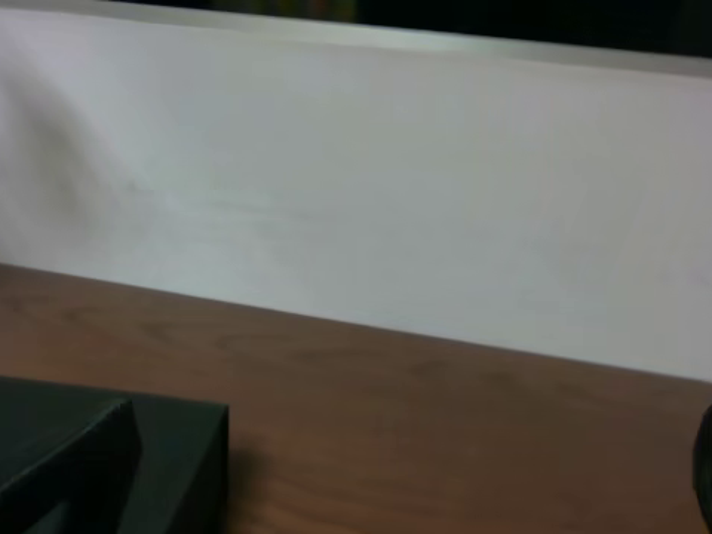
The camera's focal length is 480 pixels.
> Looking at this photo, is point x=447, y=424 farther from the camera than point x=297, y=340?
No
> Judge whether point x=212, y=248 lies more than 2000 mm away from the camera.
No
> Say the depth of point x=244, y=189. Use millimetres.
634 mm
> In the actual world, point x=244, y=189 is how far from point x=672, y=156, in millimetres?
515 mm
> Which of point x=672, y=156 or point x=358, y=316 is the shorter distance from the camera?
Point x=672, y=156
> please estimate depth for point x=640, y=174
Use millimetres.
543 mm
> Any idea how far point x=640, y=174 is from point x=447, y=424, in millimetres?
360 mm
